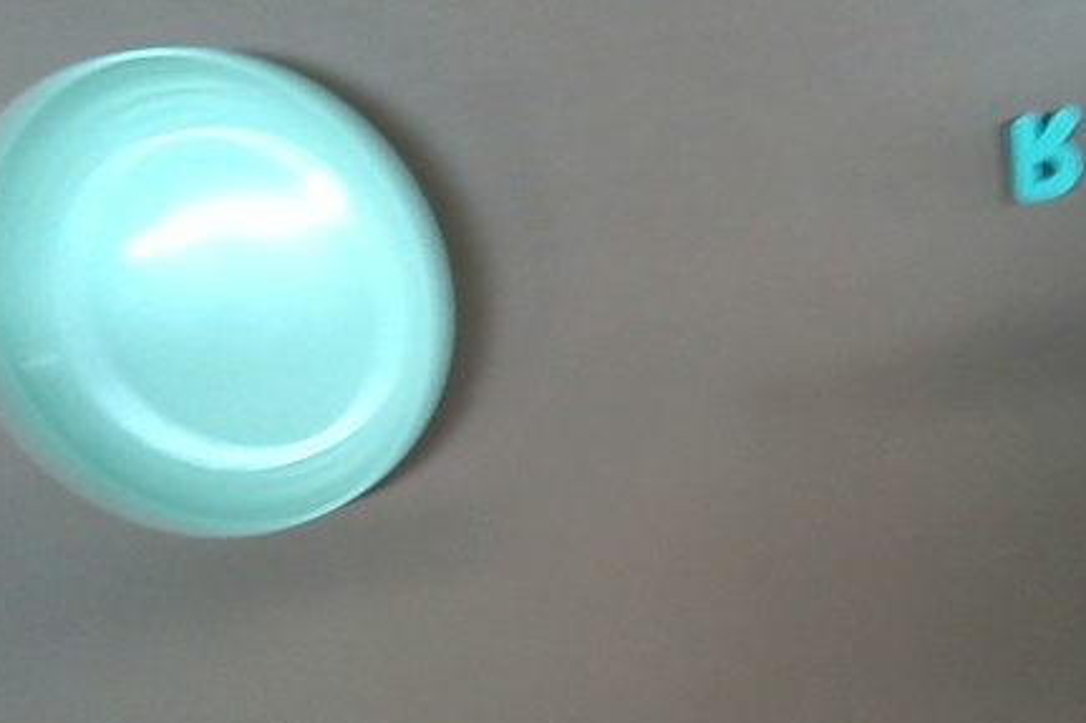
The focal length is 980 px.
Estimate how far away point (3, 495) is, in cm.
44.7
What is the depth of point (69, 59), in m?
0.395
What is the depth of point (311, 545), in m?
0.453
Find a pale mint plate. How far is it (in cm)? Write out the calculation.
Position in the image: (202, 280)
Endpoints: (199, 49), (199, 532)
Size in pixels = 532 - 49 = 483 px
True size ≈ 20.0 cm
Depth = focal length × true size / size in pixels = 980 × 20.0 / 483 = 40.6 cm
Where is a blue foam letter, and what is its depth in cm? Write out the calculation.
Position in the image: (1041, 154)
Endpoints: (1045, 117), (1045, 200)
Size in pixels = 200 - 117 = 83 px
True size ≈ 3.3 cm
Depth = focal length × true size / size in pixels = 980 × 3.3 / 83 = 39.0 cm
